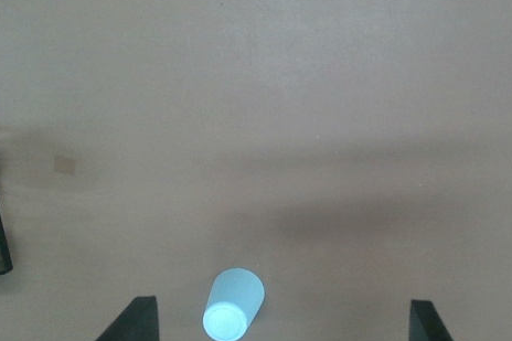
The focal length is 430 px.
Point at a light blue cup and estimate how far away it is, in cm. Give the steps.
Position in the image: (236, 299)
Edges: (214, 339), (248, 270)
Size in pixels = sqrt((248 - 214)^2 + (339 - 270)^2) = 77 px
Physical size ≈ 10.2 cm
Distance = focal length * physical size / size in pixels = 430 * 10.2 / 77 = 57.0 cm
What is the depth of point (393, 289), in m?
0.61
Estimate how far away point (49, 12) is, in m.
0.56
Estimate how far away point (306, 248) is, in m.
0.60
